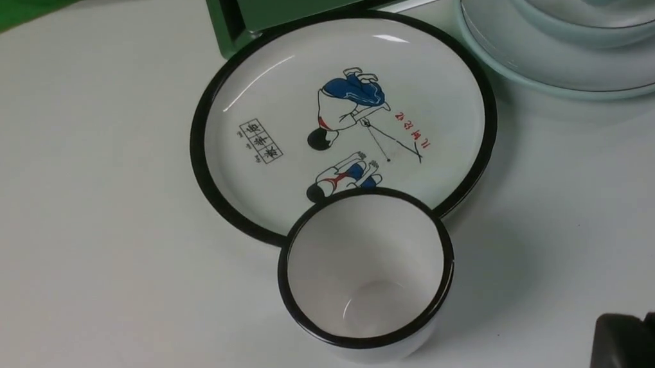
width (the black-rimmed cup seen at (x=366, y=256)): 7.4 centimeters
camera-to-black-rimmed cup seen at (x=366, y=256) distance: 30.1 centimeters
